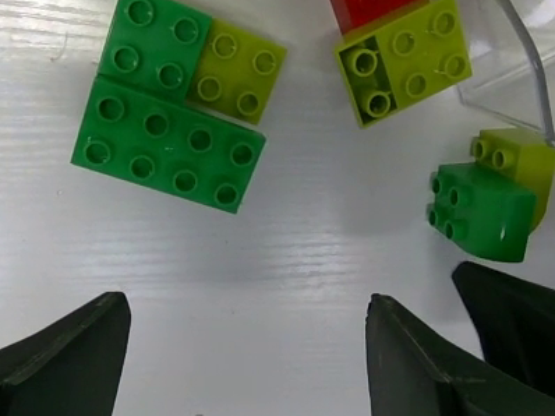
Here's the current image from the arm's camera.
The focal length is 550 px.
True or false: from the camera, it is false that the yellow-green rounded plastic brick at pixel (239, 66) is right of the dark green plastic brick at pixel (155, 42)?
False

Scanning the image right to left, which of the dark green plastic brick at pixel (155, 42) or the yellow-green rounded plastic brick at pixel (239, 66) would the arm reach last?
The dark green plastic brick

